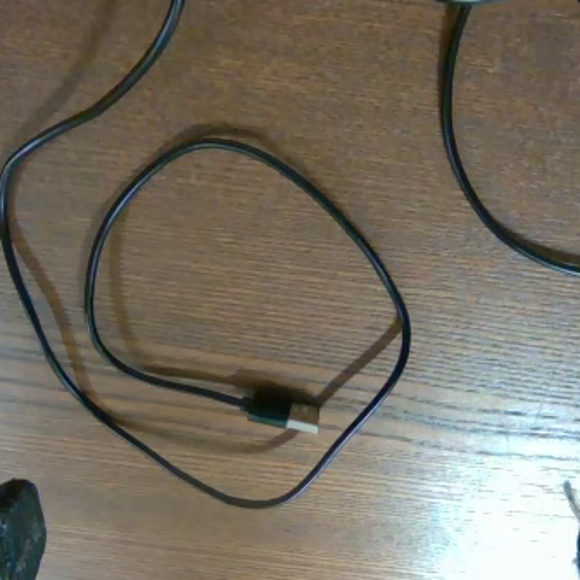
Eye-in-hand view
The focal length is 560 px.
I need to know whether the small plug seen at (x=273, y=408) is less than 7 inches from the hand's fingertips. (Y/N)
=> Y.
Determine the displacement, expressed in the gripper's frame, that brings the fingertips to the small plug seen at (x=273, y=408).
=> 0.7 inches to the left, 2.5 inches down and 4.8 inches forward.
